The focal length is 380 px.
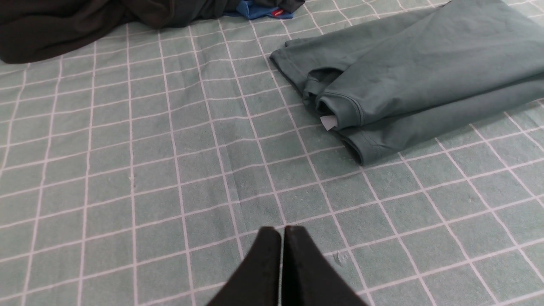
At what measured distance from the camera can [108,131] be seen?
1.515 feet

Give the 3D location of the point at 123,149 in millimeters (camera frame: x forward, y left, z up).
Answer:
(441, 172, 10)

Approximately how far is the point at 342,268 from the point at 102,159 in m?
0.29

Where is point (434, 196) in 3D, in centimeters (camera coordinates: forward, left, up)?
(37.9, -15.8, -3.9)

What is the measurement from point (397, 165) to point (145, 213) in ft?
0.87

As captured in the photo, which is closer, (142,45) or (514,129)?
(514,129)

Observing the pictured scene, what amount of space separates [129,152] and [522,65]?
0.45 metres

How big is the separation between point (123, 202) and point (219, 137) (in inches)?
4.92

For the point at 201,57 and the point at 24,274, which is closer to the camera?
the point at 24,274

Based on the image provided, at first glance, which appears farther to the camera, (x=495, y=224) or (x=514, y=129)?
(x=514, y=129)

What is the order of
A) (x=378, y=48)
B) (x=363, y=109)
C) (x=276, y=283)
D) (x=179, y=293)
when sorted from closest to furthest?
(x=276, y=283) < (x=179, y=293) < (x=363, y=109) < (x=378, y=48)

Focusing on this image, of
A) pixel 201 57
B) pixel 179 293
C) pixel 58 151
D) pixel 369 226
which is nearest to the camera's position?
pixel 179 293

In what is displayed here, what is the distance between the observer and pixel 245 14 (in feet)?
1.97

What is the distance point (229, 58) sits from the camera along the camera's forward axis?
21.40 inches

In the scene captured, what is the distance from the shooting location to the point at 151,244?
362 millimetres

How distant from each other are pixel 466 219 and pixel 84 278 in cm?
35.3

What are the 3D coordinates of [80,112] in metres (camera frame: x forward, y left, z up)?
(0.488, 0.244, 0.058)

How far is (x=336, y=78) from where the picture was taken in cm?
46.3

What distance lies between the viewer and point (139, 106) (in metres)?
0.49

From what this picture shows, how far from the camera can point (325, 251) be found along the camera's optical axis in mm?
347

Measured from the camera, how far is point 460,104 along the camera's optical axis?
1.379 feet

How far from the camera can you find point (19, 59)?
55.8 cm

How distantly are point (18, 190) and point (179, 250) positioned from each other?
0.656 feet
